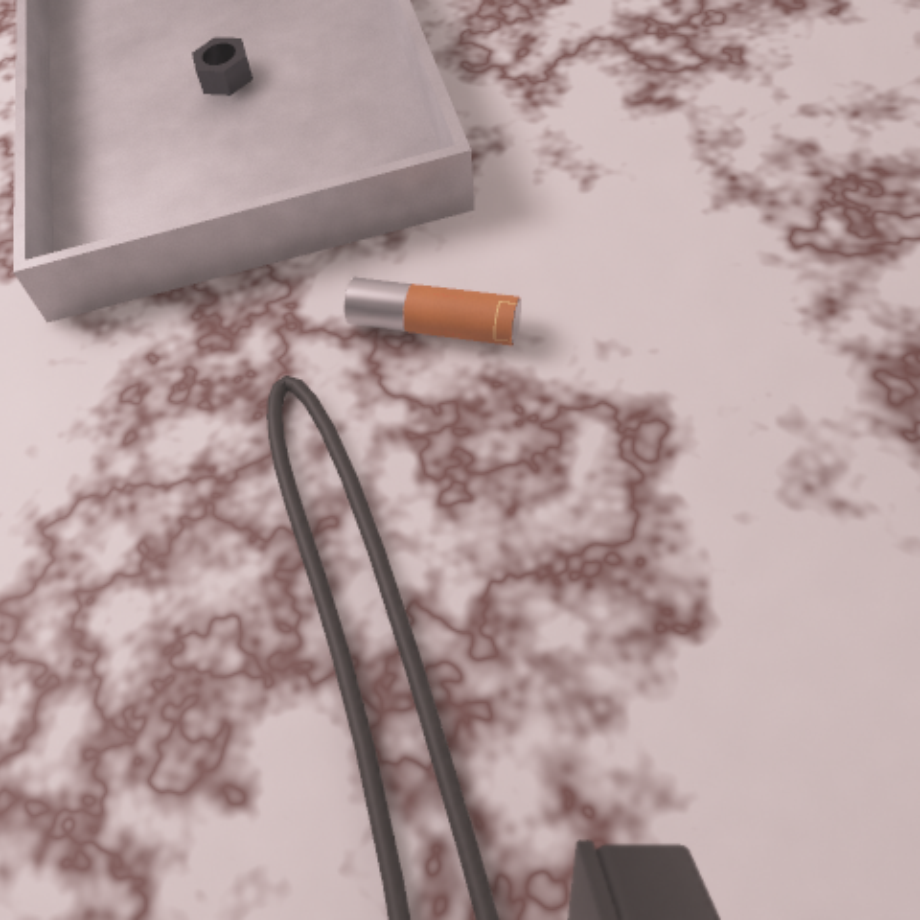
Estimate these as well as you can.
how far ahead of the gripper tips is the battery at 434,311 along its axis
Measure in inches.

10.7 in

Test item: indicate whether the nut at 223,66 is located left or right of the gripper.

Left

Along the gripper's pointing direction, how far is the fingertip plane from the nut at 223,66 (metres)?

0.413 m

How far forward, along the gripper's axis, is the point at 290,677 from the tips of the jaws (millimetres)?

180 mm

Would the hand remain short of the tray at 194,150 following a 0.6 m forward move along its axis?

Nope

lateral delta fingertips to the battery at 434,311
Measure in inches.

1.6 in to the right

